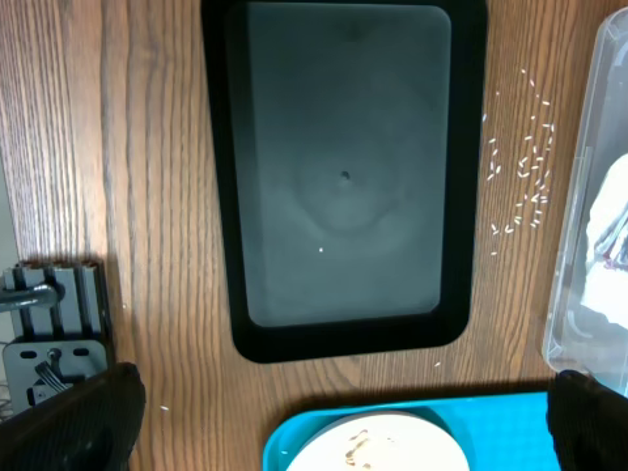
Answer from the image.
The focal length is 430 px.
> I'd like the distance from the camera to the plate located at (x=373, y=449).
approx. 39.1 cm
> i need the depth for the tub located at (x=582, y=262)
approx. 35.6 cm
> How far is the point at (x=29, y=92) from where the picture was taken?
approx. 30.2 cm
> What distance is there between the plate located at (x=373, y=449) and the tub located at (x=582, y=262)?
approx. 25.5 cm
> What's the z-distance of the point at (x=360, y=178) from the camera?
approx. 33.5 cm
> Tell me the distance between the camera and the point at (x=20, y=343).
approx. 32.3 cm
> Say the depth of the point at (x=130, y=155).
approx. 31.8 cm
> In this picture, how far from the camera is the point at (x=90, y=296)?
approx. 32.3 cm
